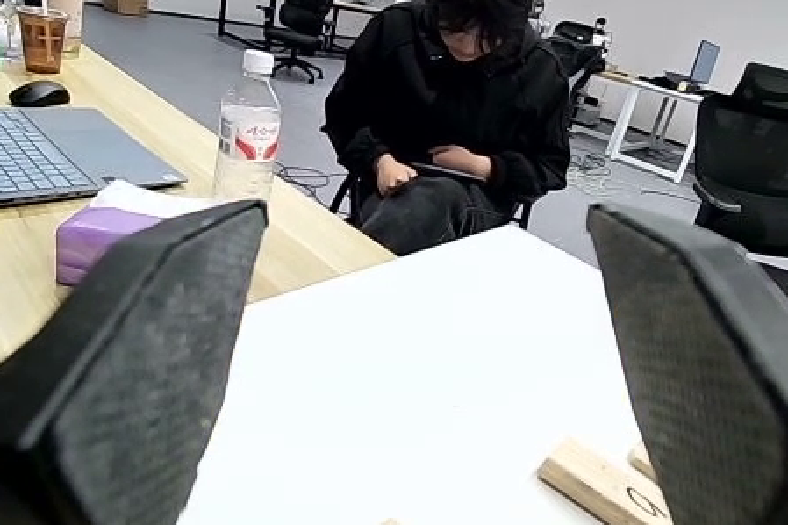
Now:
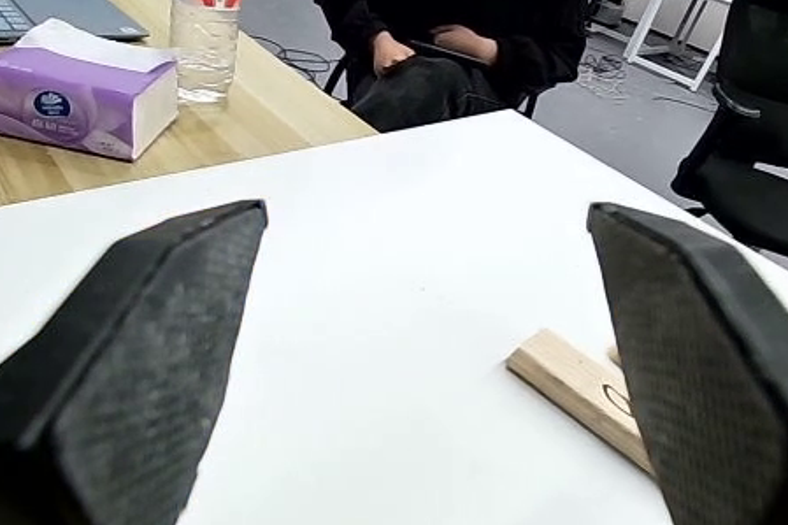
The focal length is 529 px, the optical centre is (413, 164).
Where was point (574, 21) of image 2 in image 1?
[558, 137]
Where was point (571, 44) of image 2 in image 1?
[558, 157]
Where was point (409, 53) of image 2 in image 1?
[412, 174]
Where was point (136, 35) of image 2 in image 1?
[176, 182]
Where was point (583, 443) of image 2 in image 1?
out of view
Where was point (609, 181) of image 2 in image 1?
hidden
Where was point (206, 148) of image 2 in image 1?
hidden
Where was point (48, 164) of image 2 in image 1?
hidden
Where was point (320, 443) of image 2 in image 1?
out of view
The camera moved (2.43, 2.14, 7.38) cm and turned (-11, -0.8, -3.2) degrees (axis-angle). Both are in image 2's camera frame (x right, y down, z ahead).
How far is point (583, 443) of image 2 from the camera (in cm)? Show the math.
In image 1: out of view, so can't triangulate
Depth by eye ≈ 31.7 cm
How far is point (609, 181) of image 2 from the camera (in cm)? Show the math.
In image 1: hidden, so can't triangulate
Depth by eye ≈ 64.4 cm
